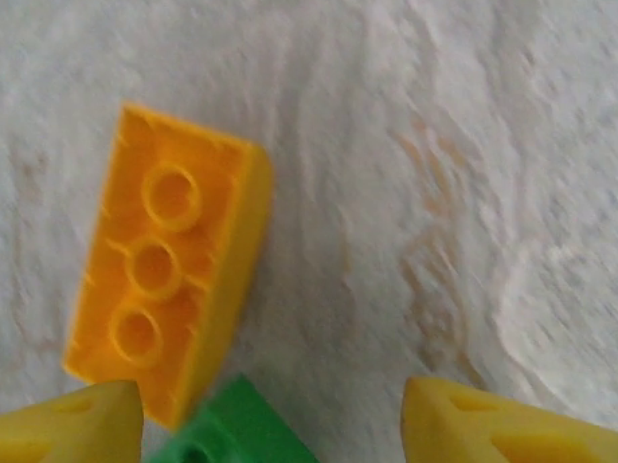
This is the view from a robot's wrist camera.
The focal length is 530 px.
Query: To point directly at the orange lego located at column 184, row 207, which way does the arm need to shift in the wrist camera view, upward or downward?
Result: Up.
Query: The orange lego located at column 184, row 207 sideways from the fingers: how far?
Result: Left: 18 millimeters.
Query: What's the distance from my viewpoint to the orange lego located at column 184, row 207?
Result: ~112 millimeters.
